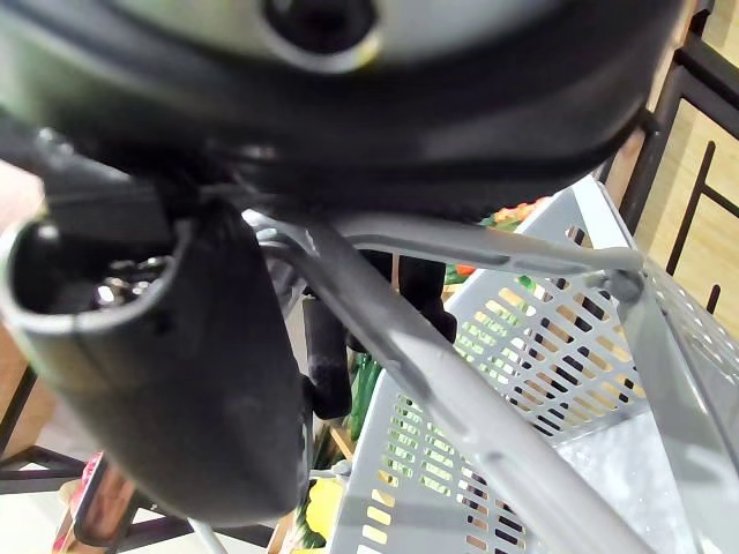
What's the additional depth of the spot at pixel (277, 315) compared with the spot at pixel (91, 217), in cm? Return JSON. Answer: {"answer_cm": 2.1}
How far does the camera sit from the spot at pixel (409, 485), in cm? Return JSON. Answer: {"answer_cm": 28.1}
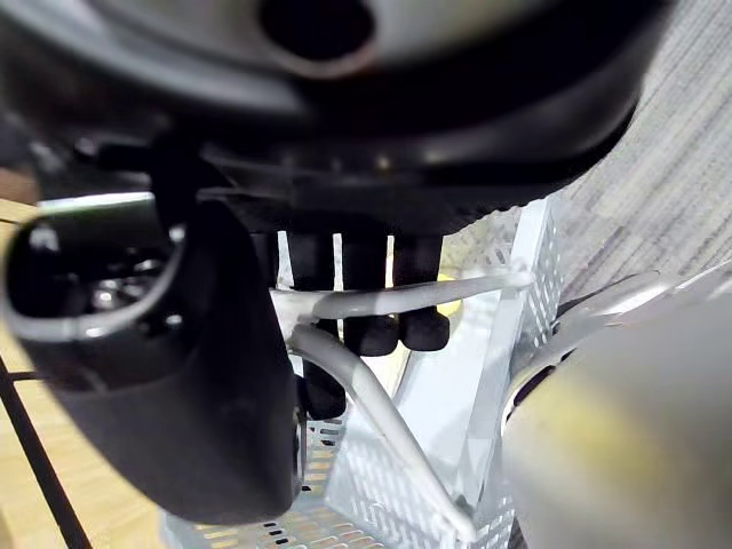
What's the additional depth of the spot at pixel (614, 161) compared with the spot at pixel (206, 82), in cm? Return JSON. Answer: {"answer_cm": 51.5}
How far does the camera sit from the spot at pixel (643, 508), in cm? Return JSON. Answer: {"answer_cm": 6.9}
